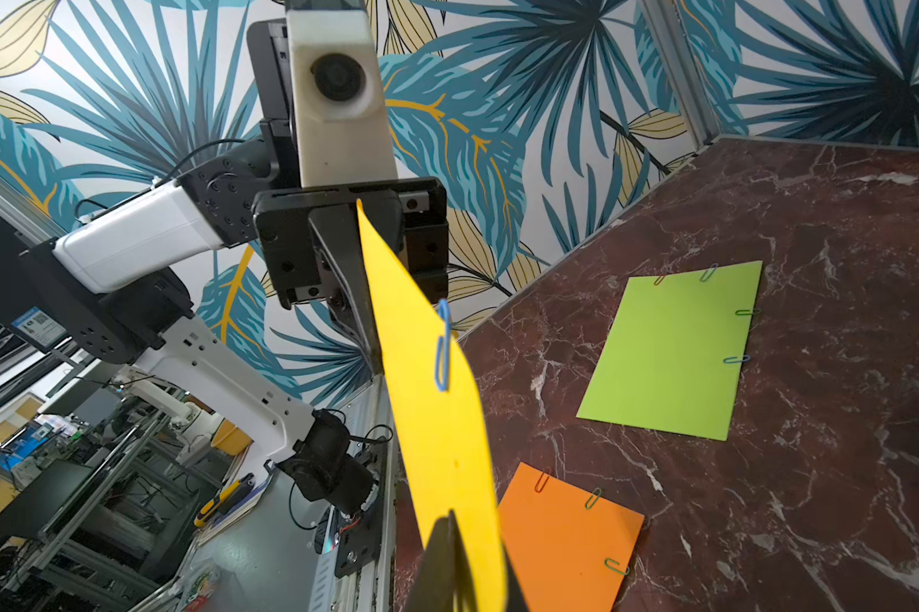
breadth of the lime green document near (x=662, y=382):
0.147 m
